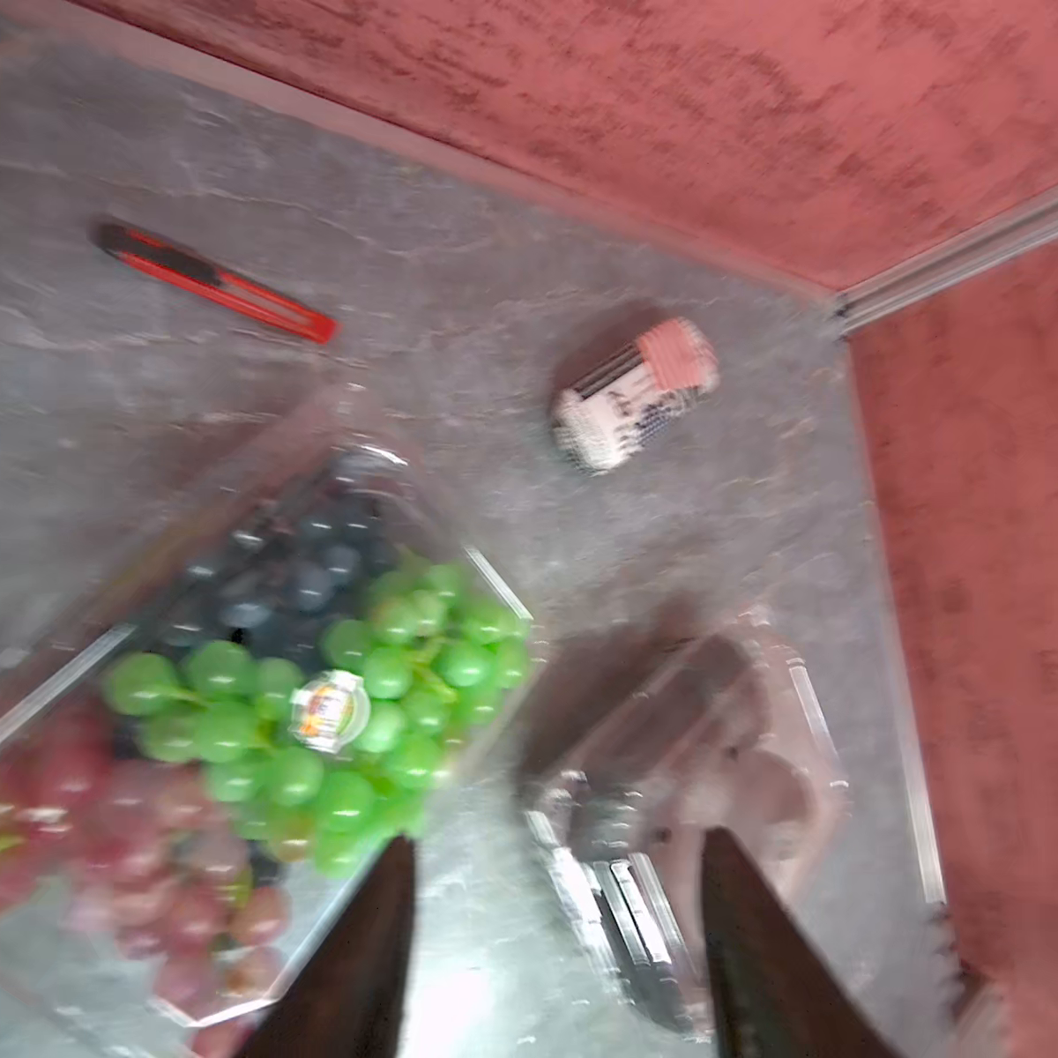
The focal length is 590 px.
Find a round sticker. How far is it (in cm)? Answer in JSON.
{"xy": [331, 709], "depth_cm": 20.4}
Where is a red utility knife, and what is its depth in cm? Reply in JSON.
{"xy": [214, 283], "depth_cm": 27.8}
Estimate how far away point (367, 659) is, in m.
0.22
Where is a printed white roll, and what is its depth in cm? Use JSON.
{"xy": [634, 394], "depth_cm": 39.6}
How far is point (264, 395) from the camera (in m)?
0.29
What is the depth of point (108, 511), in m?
0.25
